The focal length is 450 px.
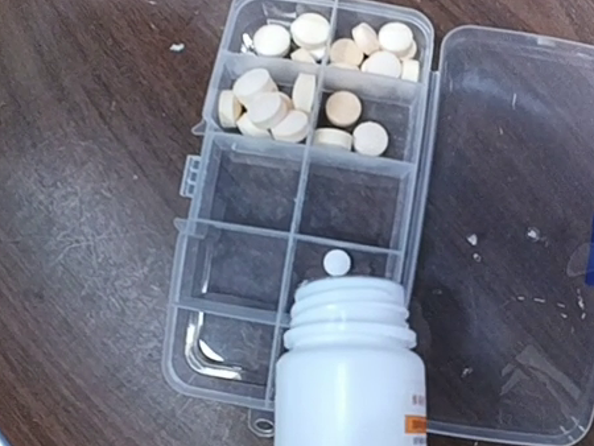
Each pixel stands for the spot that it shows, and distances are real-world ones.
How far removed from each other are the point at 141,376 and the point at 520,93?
0.165 metres

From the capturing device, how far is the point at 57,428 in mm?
140

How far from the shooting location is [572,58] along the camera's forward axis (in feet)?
0.459

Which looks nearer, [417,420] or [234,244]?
[417,420]

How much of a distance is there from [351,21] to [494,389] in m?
0.133

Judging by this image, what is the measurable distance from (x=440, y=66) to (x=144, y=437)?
159mm

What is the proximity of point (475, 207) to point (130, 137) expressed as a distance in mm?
119

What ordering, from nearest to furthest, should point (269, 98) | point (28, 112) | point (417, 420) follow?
point (417, 420) → point (269, 98) → point (28, 112)

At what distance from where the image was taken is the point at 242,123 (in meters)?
0.134

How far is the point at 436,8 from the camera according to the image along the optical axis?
146mm

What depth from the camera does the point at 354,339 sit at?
8.3cm

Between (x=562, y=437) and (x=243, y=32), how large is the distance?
169 millimetres

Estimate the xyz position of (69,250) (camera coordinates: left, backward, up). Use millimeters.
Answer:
(80, -144, -8)

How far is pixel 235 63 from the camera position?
0.135m

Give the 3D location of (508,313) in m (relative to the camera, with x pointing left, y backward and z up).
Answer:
(-0.071, -0.136, -0.030)

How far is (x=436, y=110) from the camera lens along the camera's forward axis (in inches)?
5.22

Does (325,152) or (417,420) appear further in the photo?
(325,152)

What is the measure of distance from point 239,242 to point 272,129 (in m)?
0.037

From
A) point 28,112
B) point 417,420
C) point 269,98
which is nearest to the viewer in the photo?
point 417,420

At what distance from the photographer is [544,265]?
0.137 meters

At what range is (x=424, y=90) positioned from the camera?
12.8 centimetres

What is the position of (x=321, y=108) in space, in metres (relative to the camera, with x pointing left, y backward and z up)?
(-0.007, -0.140, 0.036)
